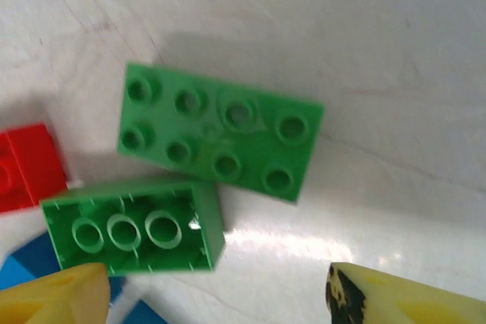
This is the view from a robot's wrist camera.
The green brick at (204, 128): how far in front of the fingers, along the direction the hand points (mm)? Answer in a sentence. The forward distance from the fingertips along the tool axis to the green brick at (204, 128) is 29 millimetres.
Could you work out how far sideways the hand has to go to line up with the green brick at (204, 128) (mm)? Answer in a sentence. The lateral offset of the green brick at (204, 128) from the gripper fingertips is 4 millimetres to the left.
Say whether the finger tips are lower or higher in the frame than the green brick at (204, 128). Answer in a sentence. In the frame, the finger tips appear lower than the green brick at (204, 128).
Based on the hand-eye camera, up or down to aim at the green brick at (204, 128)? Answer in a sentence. For the fingers to point right at the green brick at (204, 128), the wrist-cam view says move up.
